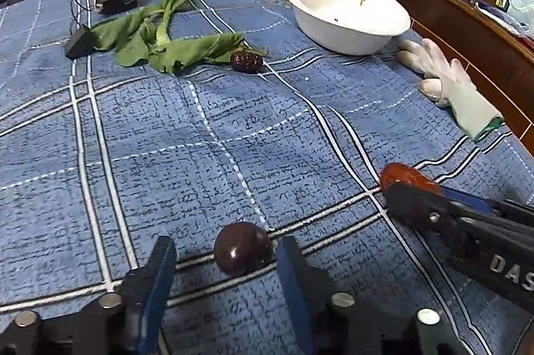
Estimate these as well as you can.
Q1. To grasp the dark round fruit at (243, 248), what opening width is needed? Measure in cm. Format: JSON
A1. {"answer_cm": 2.7}

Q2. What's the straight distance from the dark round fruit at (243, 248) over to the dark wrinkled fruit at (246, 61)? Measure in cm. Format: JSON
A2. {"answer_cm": 16.4}

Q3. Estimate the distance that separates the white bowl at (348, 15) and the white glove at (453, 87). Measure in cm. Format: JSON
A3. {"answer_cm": 15.9}

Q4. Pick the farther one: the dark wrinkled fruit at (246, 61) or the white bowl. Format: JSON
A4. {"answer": "white bowl"}

